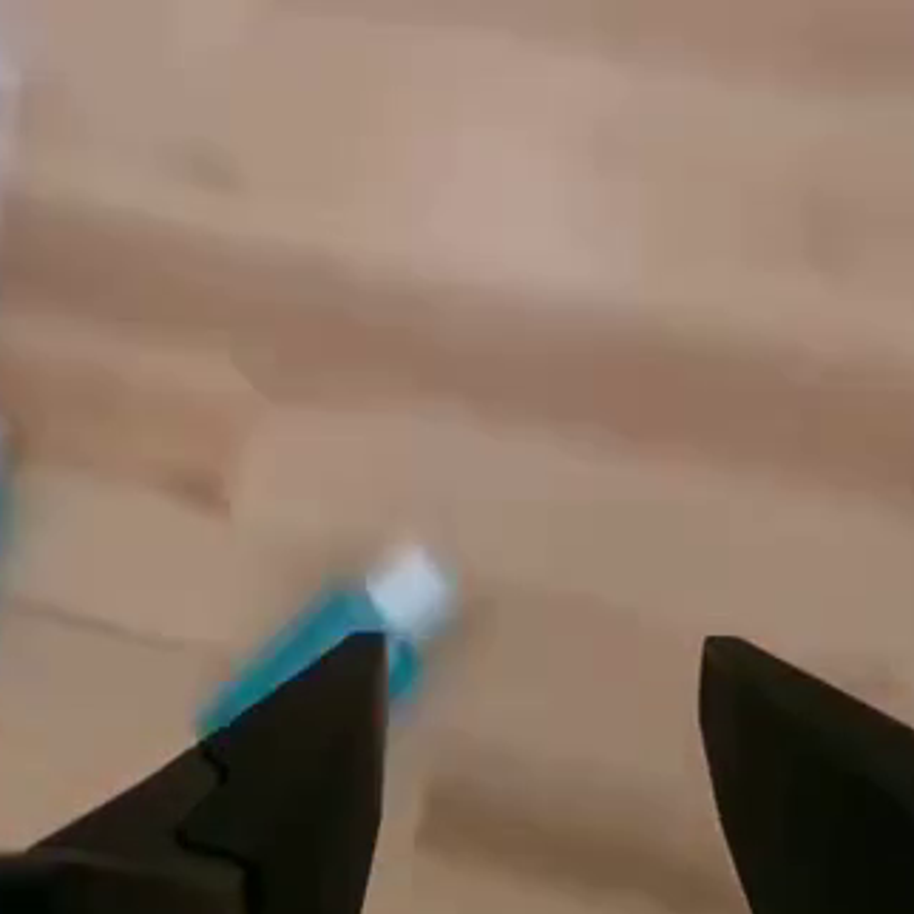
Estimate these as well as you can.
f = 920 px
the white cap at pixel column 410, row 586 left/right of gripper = left
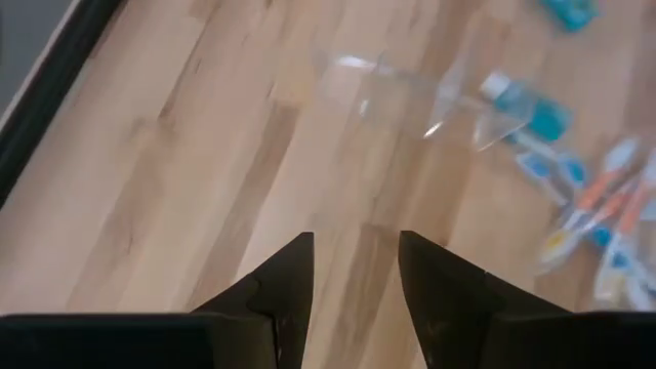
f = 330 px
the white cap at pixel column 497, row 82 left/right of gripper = right
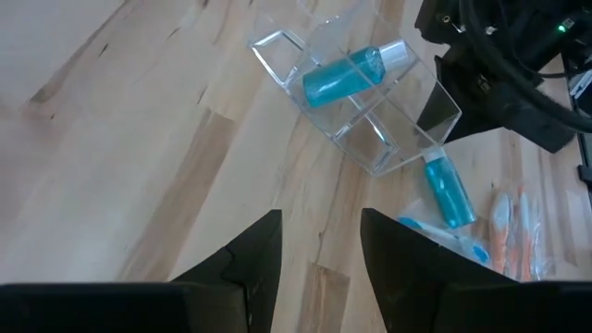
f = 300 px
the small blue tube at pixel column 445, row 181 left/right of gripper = right
